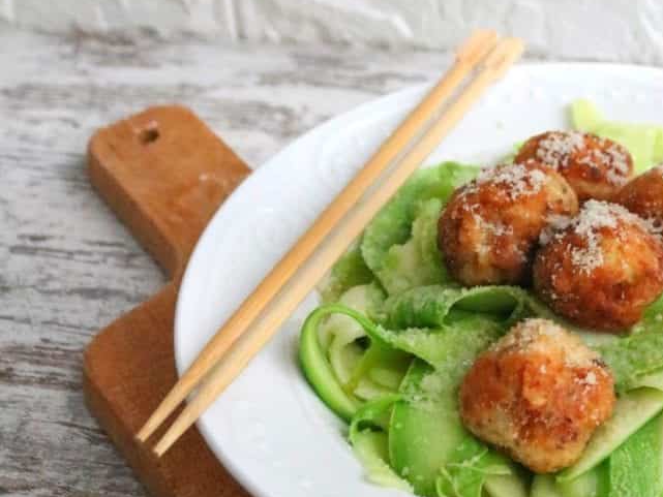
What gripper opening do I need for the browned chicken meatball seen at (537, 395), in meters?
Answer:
Approx. 0.050 m.
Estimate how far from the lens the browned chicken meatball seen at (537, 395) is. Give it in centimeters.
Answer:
Approx. 62.4 cm.
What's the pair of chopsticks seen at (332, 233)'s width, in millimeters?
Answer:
Approx. 15 mm.
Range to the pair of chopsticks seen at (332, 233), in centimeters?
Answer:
Approx. 72.3 cm.
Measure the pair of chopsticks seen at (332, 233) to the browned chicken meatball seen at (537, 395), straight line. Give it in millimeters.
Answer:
Approx. 137 mm.
